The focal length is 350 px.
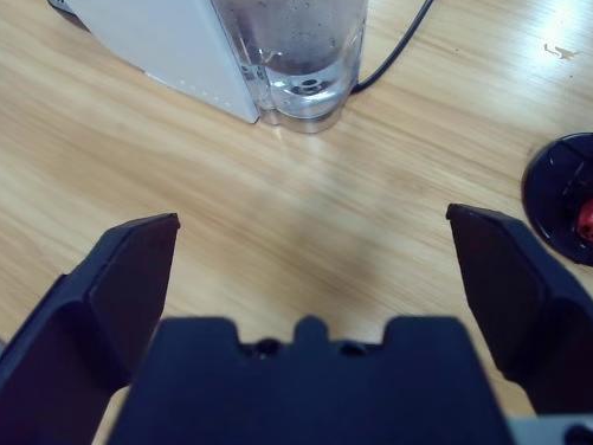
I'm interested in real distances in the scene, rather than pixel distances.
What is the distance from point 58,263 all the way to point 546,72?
1.505 feet

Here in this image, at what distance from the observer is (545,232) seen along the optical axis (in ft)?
0.87

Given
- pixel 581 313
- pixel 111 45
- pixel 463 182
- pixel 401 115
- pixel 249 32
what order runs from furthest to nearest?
pixel 111 45
pixel 401 115
pixel 463 182
pixel 249 32
pixel 581 313

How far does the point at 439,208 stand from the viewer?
11.23 inches

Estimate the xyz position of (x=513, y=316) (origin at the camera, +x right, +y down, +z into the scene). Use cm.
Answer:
(5.1, 2.2, 8.0)

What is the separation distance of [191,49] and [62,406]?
0.804ft

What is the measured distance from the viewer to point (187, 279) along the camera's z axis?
29.3 cm

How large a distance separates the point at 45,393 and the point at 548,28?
1.404 ft

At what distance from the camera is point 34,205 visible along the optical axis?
328 mm

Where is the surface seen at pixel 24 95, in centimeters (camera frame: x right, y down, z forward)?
(-27.3, -12.8, 36.3)

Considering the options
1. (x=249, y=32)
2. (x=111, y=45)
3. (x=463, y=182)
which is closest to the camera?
(x=249, y=32)

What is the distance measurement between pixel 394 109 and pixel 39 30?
38.2 cm

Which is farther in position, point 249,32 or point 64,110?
point 64,110

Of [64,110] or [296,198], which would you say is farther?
[64,110]

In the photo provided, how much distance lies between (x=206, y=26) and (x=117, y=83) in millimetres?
182

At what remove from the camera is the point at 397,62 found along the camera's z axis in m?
0.32

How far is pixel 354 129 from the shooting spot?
312mm

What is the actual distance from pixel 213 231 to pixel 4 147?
233 mm

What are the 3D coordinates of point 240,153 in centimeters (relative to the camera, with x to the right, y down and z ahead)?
(-5.0, -6.2, 31.8)

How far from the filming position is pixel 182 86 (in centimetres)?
32.8

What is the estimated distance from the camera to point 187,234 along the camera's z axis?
0.999 ft

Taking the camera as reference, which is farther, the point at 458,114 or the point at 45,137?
the point at 45,137

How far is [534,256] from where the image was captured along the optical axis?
0.255ft
